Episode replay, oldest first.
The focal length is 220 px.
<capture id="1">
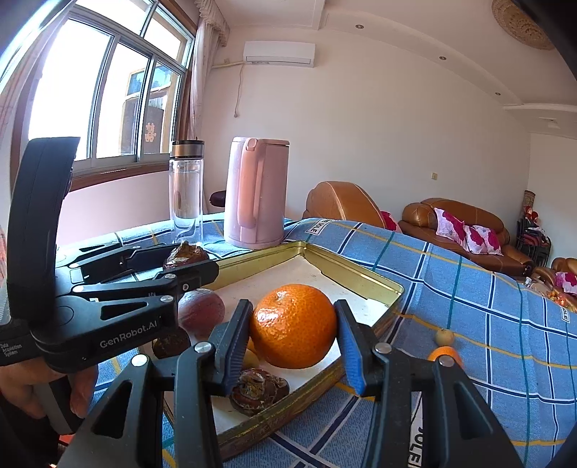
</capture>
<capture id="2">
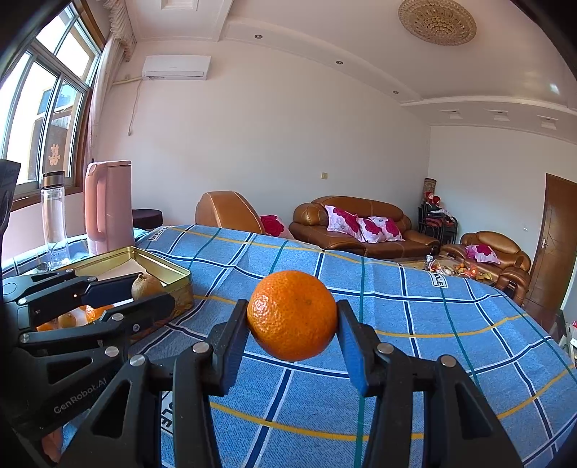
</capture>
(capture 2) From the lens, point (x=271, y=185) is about 265.1 cm away.
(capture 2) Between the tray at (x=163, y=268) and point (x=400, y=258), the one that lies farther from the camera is point (x=400, y=258).
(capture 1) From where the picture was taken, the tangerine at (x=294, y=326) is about 9.3 cm away.
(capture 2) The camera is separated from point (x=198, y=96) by 193.3 cm.
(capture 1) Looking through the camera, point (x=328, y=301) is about 10.7 cm away.
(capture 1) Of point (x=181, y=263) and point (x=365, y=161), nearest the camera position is point (x=181, y=263).
